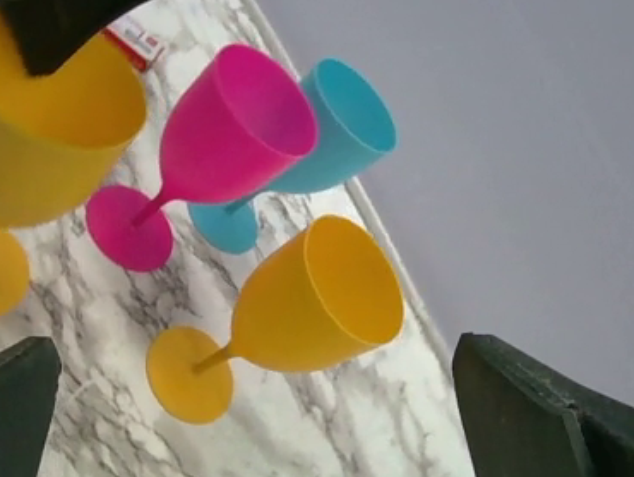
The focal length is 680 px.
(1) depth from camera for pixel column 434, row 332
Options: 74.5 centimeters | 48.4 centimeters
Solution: 74.5 centimeters
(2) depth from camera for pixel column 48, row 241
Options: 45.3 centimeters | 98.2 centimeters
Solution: 45.3 centimeters
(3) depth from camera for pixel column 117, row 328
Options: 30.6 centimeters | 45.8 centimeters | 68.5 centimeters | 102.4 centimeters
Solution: 45.8 centimeters
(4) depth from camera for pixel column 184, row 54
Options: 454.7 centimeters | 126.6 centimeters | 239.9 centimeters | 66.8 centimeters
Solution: 66.8 centimeters
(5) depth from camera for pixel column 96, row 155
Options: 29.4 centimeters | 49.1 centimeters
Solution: 29.4 centimeters
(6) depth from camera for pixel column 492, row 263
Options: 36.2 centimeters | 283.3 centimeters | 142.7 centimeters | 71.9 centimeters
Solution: 71.9 centimeters
